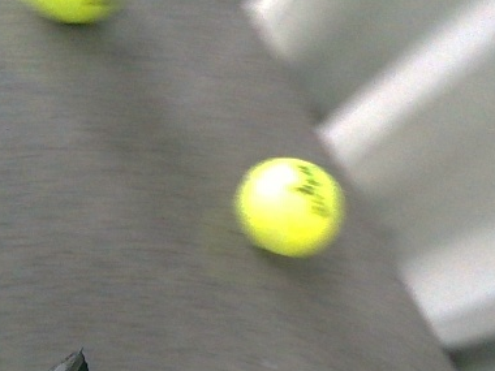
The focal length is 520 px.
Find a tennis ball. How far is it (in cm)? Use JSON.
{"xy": [289, 202], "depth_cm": 33.9}
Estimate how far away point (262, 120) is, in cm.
44.8
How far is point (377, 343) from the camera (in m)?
0.419
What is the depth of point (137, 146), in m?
0.367
